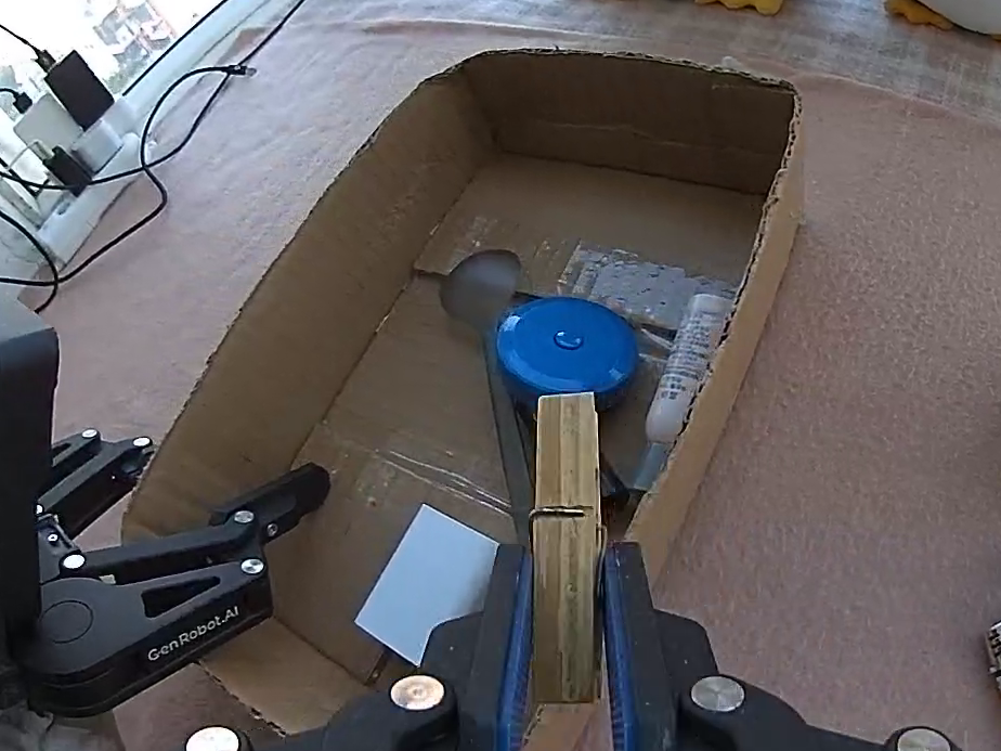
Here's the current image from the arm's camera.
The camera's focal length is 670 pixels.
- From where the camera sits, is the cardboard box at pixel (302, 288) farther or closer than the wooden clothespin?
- farther
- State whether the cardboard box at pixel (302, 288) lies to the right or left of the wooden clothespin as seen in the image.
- left
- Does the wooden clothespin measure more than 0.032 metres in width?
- nope
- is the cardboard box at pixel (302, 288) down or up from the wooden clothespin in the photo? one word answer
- up
